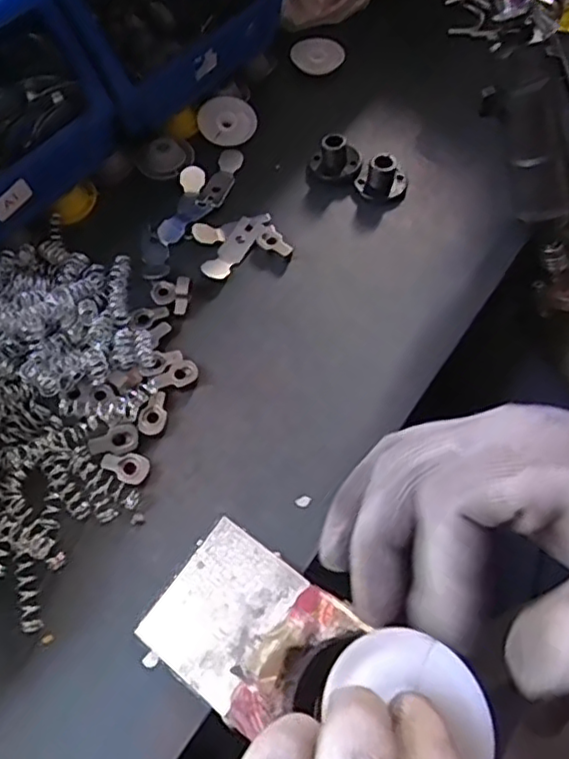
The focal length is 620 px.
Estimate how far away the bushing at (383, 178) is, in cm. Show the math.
Endpoints: (353, 182), (407, 181)
True size ~ 4.3 cm
Size in the image = sqrt((407 - 353)**2 + (182 - 181)**2) = 54 px
Distance from the camera = focal length * true size / size in the image = 620 * 4.3 / 54 = 49.4 cm
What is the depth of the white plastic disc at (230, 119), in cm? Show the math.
Endpoints: (196, 121), (257, 121)
True size ~ 5.3 cm
Size in the image = 257 - 196 = 61 px
Distance from the camera = focal length * true size / size in the image = 620 * 5.3 / 61 = 53.9 cm
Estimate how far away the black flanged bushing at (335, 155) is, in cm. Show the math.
Endpoints: (309, 163), (362, 163)
True size ~ 4.3 cm
Size in the image = 362 - 309 = 53 px
Distance from the camera = focal length * true size / size in the image = 620 * 4.3 / 53 = 50.3 cm
